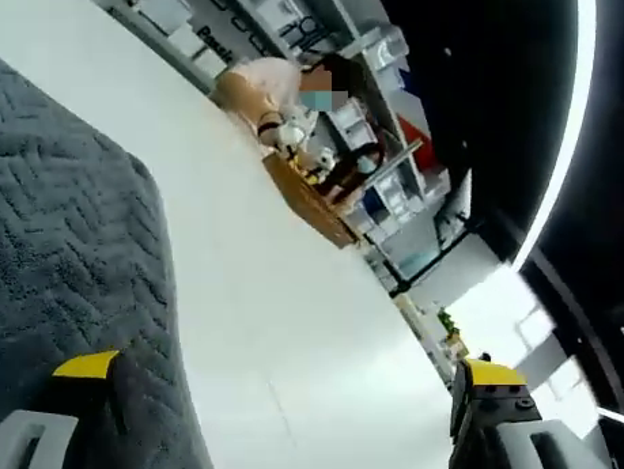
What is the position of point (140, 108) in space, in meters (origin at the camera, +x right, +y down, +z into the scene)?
(-0.236, -0.179, 0.322)

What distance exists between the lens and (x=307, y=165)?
1.086 m

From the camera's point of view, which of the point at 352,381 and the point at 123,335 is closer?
the point at 123,335

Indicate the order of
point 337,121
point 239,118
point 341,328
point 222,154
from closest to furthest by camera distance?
point 341,328 → point 222,154 → point 239,118 → point 337,121

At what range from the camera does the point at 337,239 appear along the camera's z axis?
934 millimetres

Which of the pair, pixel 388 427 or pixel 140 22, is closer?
pixel 388 427

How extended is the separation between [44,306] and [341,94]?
126.9cm

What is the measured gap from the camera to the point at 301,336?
1.000 ft

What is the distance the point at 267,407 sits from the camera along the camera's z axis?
0.589 feet

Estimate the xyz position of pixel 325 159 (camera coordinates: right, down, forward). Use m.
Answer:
(0.058, -0.300, 1.132)

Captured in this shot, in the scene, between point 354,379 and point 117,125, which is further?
point 354,379

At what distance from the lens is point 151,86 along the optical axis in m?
0.420

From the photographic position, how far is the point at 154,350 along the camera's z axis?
0.416 feet

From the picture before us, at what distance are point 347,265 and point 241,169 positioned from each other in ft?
1.532

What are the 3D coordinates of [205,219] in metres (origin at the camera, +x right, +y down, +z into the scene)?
(-0.114, -0.016, 0.296)

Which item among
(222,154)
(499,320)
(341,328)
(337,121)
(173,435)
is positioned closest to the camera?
(173,435)

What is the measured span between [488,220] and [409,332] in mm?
4509

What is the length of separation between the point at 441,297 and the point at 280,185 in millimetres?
4862

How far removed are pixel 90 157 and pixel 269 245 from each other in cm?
28.3

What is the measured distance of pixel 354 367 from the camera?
37.0cm

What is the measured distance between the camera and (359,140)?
2.807 m

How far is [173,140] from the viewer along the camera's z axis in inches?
13.89

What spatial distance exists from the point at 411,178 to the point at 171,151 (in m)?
4.024
